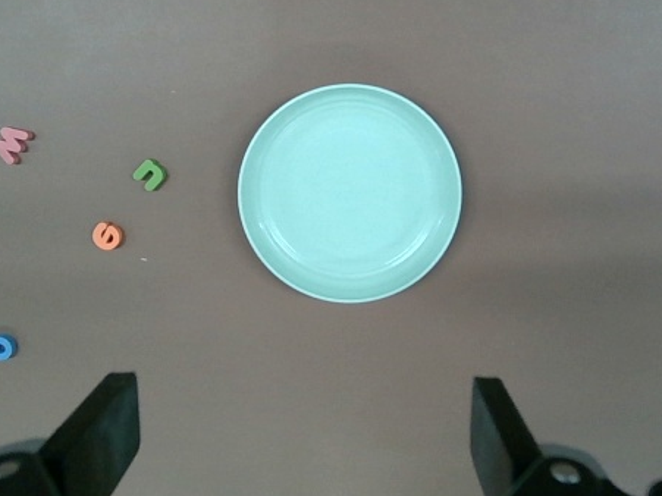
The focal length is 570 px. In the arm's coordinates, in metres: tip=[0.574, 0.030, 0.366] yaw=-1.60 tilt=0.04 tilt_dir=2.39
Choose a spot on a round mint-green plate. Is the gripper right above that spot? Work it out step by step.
Round mint-green plate: pixel (348, 176)
Where the gripper would land: (342, 189)
Error right in the image ≈ 0.006 m
Error up in the image ≈ 0.012 m
Image right, in the arm's axes = (cos(yaw), sin(yaw)) = (cos(-1.60), sin(-1.60)) = (-0.029, -1.000)
Image up, in the arm's axes = (-sin(yaw), cos(yaw)) = (1.000, -0.029)
Move = error right · image right + error up · image up = 0.006 · (-0.029, -1.000) + 0.012 · (1.000, -0.029) = (0.012, -0.006) m
Goal = tip + move = (0.574, 0.030) + (0.012, -0.006) = (0.586, 0.024) m
Distance to move = √(0.012² + (-0.006)²) = 0.013 m
Lined up (within 0.02 m)? 0.013 < 0.02, so yes
